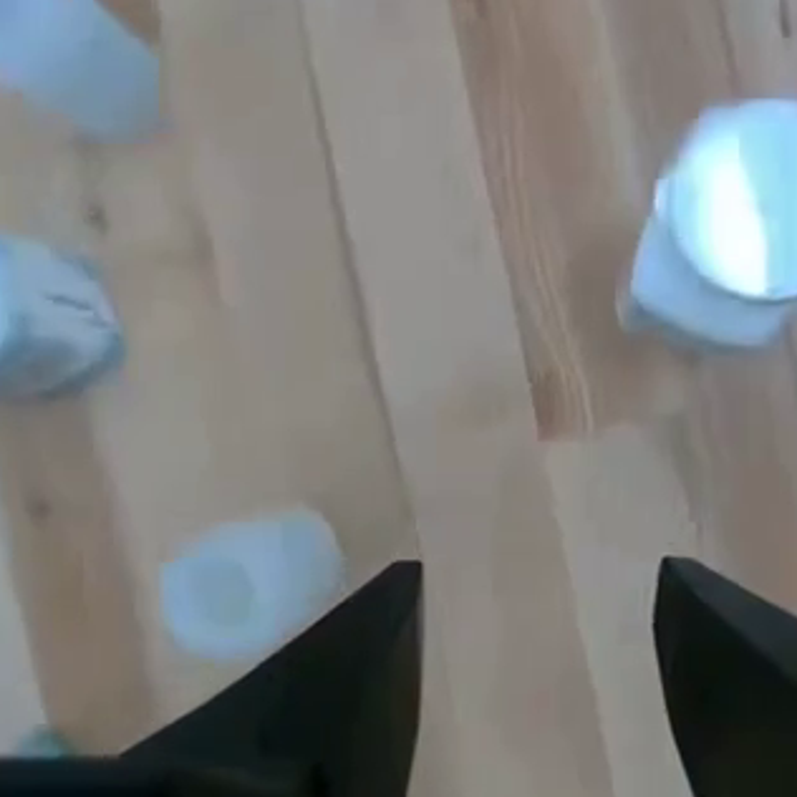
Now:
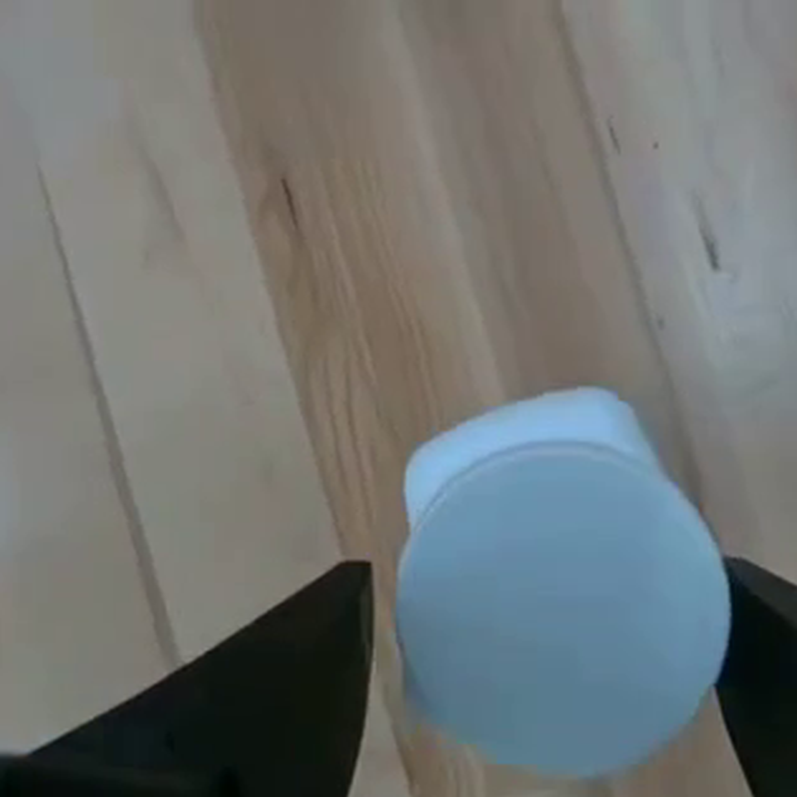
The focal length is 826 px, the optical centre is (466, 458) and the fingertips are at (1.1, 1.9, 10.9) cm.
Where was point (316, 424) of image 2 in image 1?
[487, 146]
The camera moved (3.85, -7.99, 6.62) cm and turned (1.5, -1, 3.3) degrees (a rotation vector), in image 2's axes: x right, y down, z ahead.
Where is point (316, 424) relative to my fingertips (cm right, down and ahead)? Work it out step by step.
Same point in image 1: (487, 146)
Lens distortion: small
Corrected for the turn = (487, 146) rotated by (-1.5, 1, -3.3) degrees = (484, 169)
Disparity in y = 169 - 424 = -255 px
Pixels from centre = 169 - 458 = -289 px
Depth = (focal length * move down - pixels from centre * move ahead) / disparity = (826 * (-7.99) - (-289) * 6.62) / (-255) = (-6599.74 - (-1913.18)) / (-255) = -4686.56 / (-255) = 18.4 cm
Right of the camera = (x - centre x) * depth / focal length = (316 - 466) * 18.4 / 826 = -3.3 cm
Down from the camera = (y - centre y) * depth / focal length = (424 - 458) * 18.4 / 826 = -0.8 cm
From the fingertips = (right, down, depth) - fingertips = (-3.3, -0.8, 18.4) - (1.1, 1.9, 10.9) = (-4.4, -2.7, 7.5) cm
Would the fingertips close on that exact spot? no
